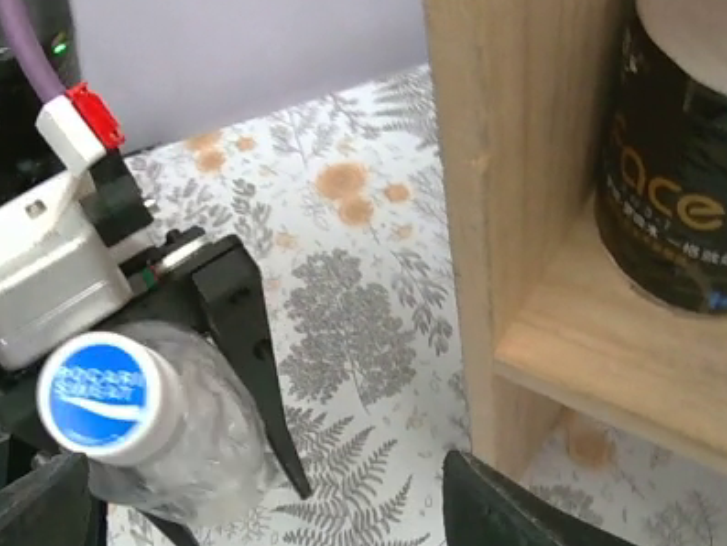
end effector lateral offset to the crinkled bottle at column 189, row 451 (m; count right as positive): -0.02
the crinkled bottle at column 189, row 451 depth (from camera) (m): 0.19
